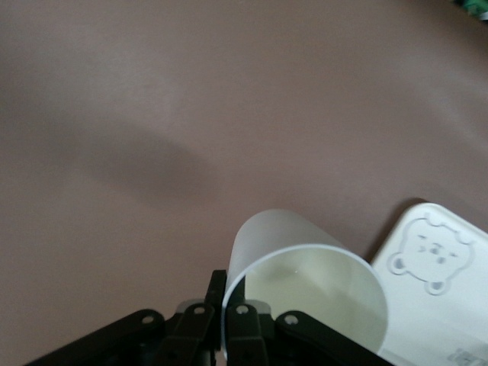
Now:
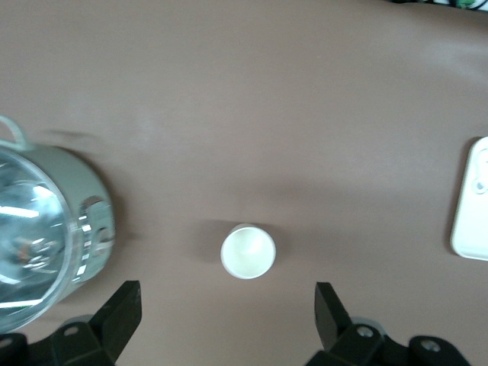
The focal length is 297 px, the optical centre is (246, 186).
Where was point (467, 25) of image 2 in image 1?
[465, 39]
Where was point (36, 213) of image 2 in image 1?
out of view
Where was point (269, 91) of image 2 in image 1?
[152, 26]
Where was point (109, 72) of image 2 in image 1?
out of view
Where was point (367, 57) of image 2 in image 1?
[310, 30]
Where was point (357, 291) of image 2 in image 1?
hidden
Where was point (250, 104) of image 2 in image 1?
[119, 33]
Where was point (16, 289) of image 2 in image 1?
out of view
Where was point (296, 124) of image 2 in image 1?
[177, 88]
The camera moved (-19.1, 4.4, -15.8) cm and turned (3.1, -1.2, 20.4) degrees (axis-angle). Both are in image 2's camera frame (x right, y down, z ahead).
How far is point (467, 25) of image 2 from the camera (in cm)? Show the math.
In image 1: (465, 39)
Lens distortion: small
Corrected for the turn = (465, 39) rotated by (-3.1, 1.2, -20.4) degrees = (406, -10)
Shift in x = 406 - 467 = -61 px
Pixels from centre = 406 - 246 = 160 px
Depth = (focal length * move right - pixels from centre * move ahead) / shift = (297 * (-19.1) - 160 * (-15.8)) / (-61) = (-5672.7 - (-2528)) / (-61) = -3144.7 / (-61) = 51.6 cm
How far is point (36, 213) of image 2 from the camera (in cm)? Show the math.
In image 1: out of view, so can't triangulate
Estimated depth ~ 44.3 cm
